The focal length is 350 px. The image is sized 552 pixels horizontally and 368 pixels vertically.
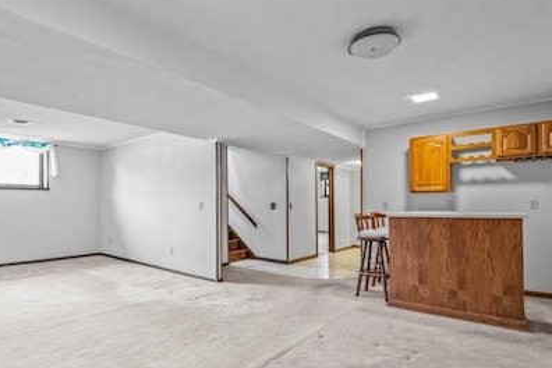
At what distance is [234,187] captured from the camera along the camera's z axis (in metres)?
7.67

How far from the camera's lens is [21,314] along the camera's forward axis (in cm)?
318

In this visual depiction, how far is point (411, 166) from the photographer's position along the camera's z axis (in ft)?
17.8

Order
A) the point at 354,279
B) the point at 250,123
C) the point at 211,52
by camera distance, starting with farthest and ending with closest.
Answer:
the point at 354,279 → the point at 250,123 → the point at 211,52

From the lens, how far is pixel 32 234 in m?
6.15

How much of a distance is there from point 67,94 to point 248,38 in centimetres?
167

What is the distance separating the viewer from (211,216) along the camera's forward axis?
5.31m

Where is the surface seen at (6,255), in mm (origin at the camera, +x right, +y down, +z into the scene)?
(-5060, 1334, 5714)

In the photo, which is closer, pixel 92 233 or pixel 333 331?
pixel 333 331

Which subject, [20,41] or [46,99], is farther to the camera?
[46,99]

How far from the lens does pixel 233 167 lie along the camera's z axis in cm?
772

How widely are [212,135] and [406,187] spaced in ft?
9.73

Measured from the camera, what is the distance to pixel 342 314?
145 inches

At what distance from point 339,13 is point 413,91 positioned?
2079 mm

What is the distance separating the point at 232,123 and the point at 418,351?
2.94 meters

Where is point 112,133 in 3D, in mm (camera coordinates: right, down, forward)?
(-2920, -896, 5852)

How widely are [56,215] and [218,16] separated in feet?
20.1

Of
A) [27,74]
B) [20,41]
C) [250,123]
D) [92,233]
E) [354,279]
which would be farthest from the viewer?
[92,233]

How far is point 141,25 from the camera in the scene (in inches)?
94.0

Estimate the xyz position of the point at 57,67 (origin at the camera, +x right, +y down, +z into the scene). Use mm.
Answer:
(-1589, -844, 2368)

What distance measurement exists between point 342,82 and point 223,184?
2.66 metres

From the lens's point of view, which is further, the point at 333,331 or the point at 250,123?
the point at 250,123

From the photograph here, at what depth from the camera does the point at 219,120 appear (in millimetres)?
4067
